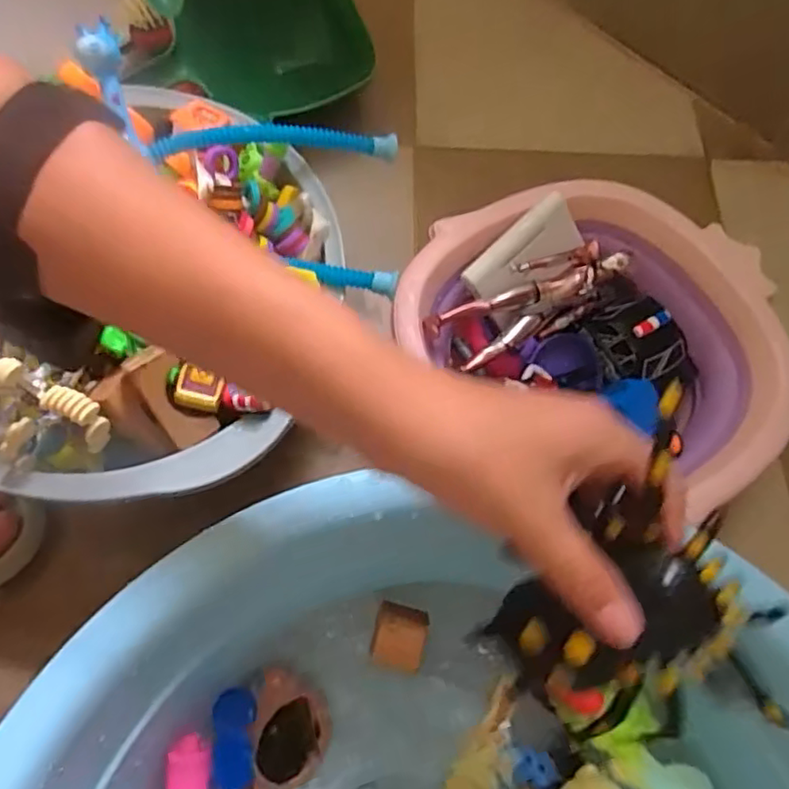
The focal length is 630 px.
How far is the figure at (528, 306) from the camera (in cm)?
47.2
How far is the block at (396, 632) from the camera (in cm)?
39.1
